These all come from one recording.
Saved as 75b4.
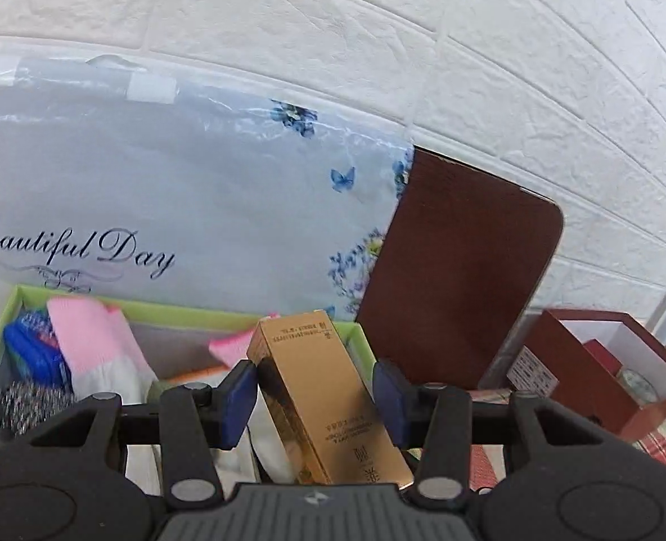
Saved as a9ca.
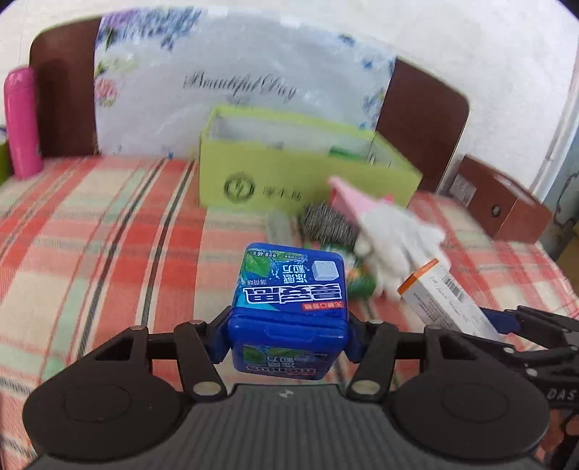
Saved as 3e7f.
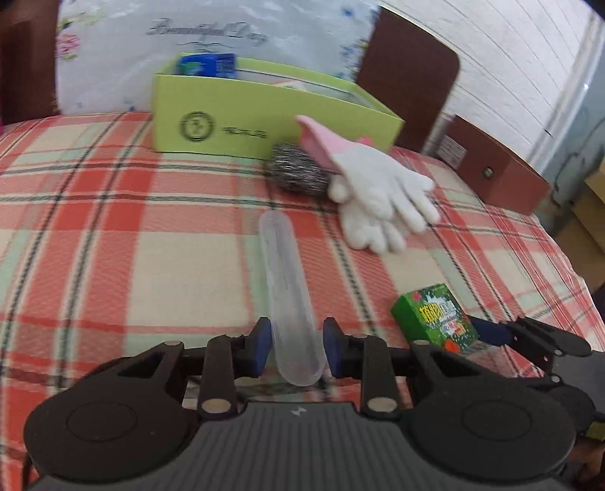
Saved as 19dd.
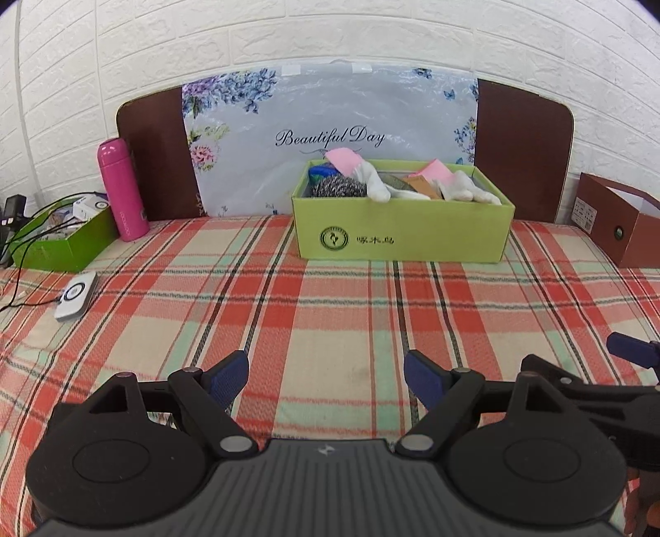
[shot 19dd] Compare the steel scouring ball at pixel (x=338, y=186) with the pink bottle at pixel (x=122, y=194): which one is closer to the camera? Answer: the steel scouring ball
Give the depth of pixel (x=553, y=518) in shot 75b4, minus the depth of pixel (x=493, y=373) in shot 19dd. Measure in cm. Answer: -20 centimeters
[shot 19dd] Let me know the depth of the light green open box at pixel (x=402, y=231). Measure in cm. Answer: 36 centimeters
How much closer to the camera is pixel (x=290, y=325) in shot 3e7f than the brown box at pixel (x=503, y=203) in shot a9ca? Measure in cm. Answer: 24 centimeters
